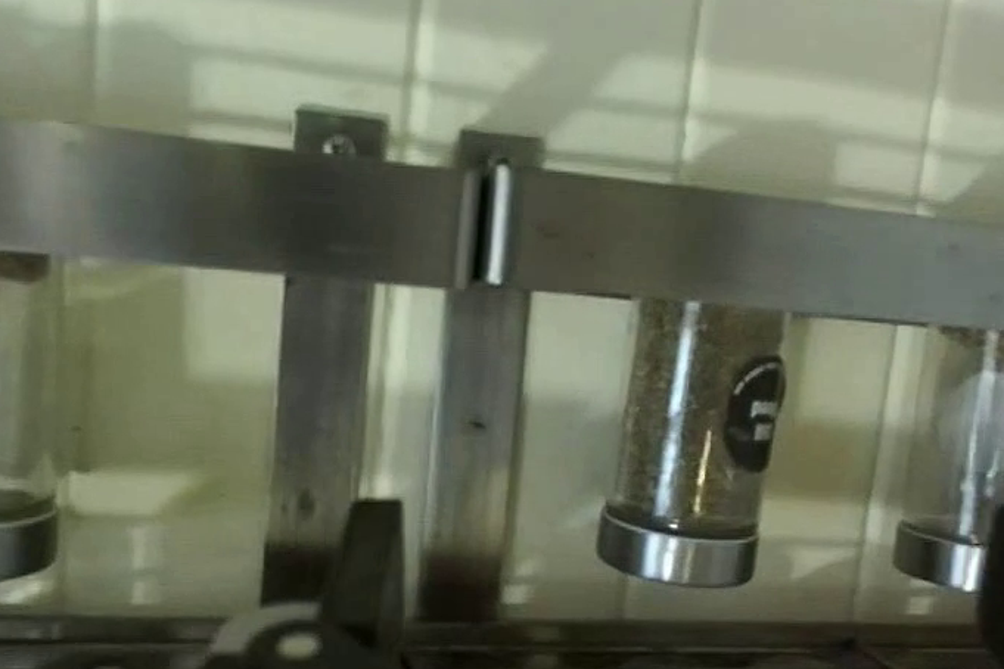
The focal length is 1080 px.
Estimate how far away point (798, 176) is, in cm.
33.3
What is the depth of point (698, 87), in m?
0.320
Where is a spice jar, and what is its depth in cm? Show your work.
Position in the image: (675, 538)
Edge pixels: (624, 430), (768, 455)
Apparent span = sqrt((768 - 624)^2 + (455 - 430)^2) = 146 px
Actual span ≈ 3.8 cm
Depth = focal length * actual span / apparent span = 1080 * 3.8 / 146 = 28.1 cm
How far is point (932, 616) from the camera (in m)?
0.365
